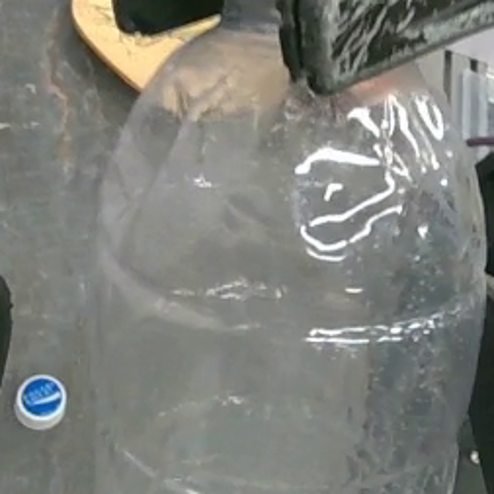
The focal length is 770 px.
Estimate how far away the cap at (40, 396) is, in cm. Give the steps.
Real size ≈ 3.1 cm
Edges: (40, 375), (40, 428)
Size in the image = 428 - 375 = 53 px
Distance = focal length · real size / size in the image = 770 · 3.1 / 53 = 45.0 cm
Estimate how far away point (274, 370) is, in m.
0.096
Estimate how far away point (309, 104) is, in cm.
9.4
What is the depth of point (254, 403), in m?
0.097
